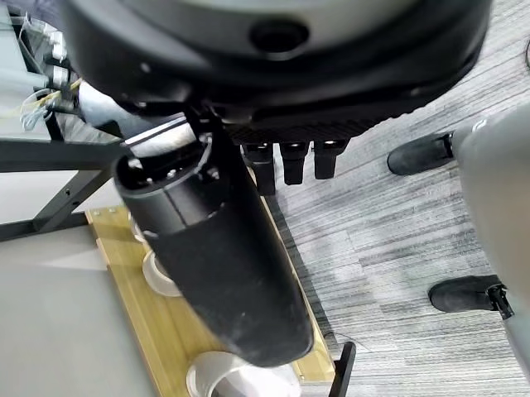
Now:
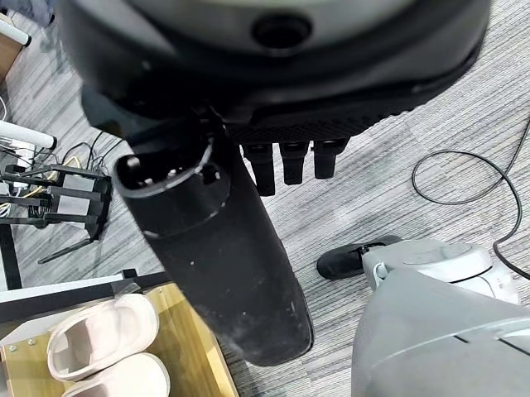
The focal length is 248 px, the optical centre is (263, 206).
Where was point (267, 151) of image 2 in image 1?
on the gripper
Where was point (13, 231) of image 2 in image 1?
[62, 127]
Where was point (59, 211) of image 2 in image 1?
hidden
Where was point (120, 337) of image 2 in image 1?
hidden
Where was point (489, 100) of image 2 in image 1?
out of view
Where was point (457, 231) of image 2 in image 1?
out of view
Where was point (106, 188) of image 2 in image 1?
hidden
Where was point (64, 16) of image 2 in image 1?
on the gripper
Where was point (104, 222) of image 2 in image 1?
hidden
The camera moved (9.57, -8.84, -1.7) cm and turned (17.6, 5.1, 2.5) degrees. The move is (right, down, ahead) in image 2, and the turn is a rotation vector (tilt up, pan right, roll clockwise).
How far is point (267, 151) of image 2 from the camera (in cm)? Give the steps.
Match in image 1: it moves with the camera, so can't triangulate
Estimated depth ~ 11.9 cm
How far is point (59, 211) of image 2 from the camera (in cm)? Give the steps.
Match in image 1: hidden, so can't triangulate
Estimated depth ~ 90.3 cm
